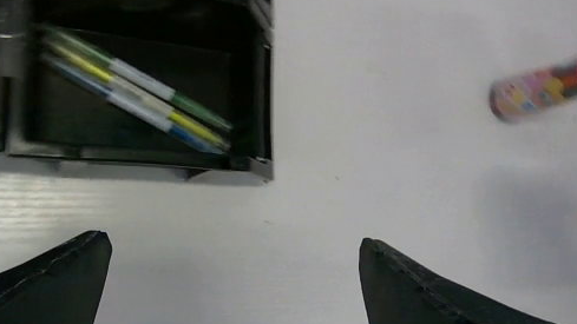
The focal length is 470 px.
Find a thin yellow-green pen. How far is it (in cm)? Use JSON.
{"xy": [110, 78], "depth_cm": 33.3}
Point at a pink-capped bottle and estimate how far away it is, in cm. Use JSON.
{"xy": [518, 96], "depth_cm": 46.1}
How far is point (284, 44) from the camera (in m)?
0.402
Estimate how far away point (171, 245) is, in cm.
35.2
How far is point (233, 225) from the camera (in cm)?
37.1
